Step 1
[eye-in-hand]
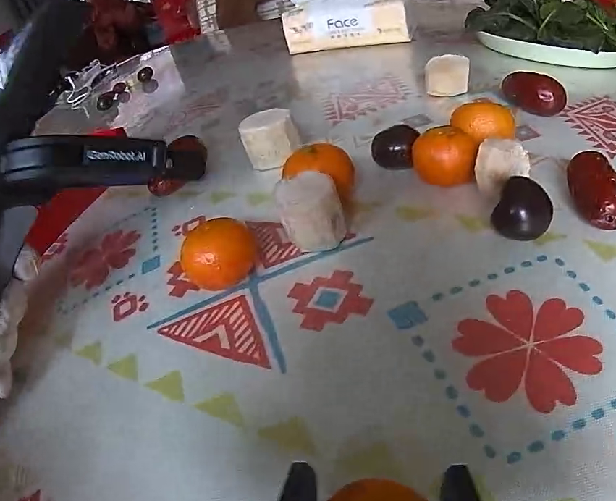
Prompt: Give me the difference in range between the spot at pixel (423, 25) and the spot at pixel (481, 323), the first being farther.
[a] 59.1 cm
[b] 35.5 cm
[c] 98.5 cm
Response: b

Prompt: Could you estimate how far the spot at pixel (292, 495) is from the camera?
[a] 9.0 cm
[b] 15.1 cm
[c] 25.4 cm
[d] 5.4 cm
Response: a

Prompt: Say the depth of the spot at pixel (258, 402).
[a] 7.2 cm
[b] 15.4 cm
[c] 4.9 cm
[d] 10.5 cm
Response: b

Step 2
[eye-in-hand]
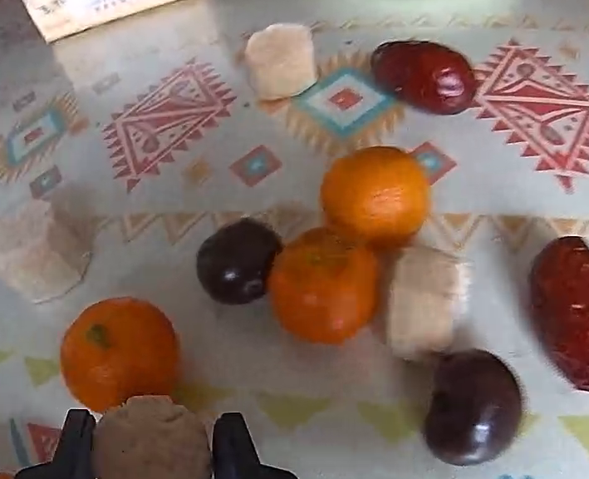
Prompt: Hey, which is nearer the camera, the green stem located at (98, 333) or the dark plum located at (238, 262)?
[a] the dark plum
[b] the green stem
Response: b

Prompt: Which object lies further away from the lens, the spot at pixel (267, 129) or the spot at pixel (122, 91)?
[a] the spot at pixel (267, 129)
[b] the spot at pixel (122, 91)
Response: b

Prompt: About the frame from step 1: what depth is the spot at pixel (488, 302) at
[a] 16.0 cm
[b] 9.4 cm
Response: a

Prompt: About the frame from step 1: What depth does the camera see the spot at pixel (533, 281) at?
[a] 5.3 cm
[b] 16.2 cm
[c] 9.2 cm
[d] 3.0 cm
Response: b

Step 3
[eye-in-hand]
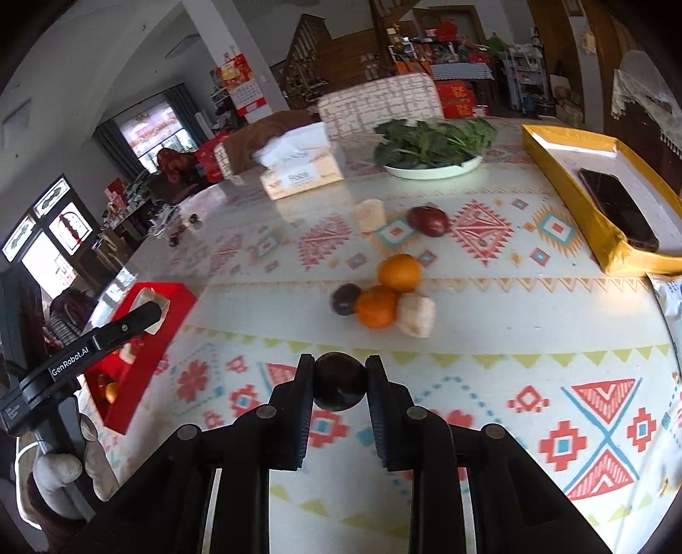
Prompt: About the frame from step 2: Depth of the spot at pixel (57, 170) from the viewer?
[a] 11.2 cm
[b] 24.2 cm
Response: b

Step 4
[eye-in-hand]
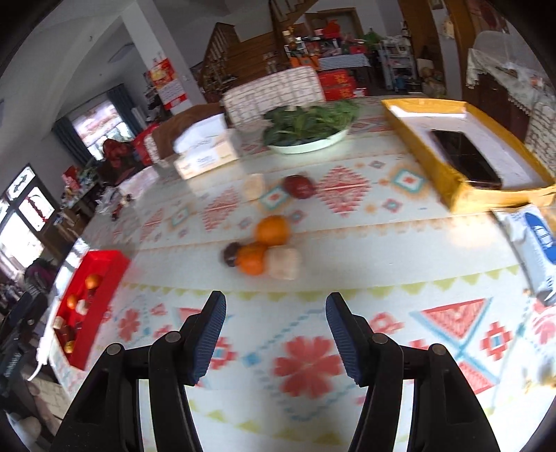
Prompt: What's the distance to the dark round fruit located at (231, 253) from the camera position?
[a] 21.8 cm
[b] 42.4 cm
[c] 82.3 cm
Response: a

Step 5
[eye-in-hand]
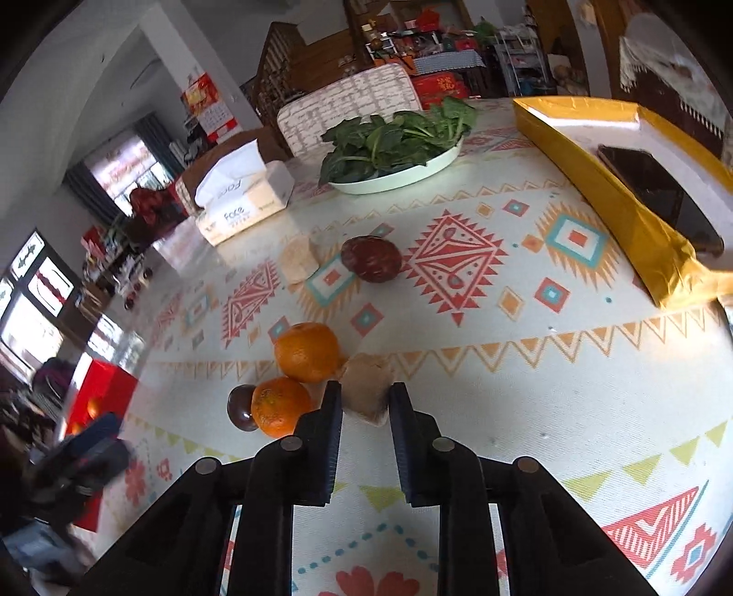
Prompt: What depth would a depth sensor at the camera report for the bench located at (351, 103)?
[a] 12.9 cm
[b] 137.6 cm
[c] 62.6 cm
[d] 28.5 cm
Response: c

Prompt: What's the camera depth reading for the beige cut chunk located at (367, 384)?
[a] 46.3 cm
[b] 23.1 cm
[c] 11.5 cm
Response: c

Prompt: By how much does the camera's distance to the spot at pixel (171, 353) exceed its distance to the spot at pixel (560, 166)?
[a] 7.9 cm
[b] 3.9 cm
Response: a

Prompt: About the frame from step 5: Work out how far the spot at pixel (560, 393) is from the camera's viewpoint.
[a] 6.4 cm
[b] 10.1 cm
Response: b

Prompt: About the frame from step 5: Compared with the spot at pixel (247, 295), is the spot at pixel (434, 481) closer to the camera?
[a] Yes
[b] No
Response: a

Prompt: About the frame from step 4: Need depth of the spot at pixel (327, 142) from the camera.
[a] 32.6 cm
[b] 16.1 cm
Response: a

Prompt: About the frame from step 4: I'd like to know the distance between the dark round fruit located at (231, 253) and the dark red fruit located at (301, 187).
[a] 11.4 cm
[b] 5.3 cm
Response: a

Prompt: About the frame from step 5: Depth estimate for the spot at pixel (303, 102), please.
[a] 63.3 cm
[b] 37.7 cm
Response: a

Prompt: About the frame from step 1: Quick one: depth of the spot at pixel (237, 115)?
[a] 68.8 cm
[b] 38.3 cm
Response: b

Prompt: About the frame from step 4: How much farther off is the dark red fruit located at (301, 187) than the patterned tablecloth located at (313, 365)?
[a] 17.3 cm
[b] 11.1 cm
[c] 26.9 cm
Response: b

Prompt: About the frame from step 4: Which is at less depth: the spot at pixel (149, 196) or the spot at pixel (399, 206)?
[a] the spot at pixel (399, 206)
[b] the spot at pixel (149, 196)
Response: a

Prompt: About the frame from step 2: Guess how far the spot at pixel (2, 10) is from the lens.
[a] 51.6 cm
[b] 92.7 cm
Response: a

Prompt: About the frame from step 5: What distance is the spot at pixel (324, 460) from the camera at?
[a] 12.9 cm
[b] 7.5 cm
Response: b

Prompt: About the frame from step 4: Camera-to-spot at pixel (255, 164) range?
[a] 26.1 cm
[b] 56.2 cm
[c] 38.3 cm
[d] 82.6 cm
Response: c

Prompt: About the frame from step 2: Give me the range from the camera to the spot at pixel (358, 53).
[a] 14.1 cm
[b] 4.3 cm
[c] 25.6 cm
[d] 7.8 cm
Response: c

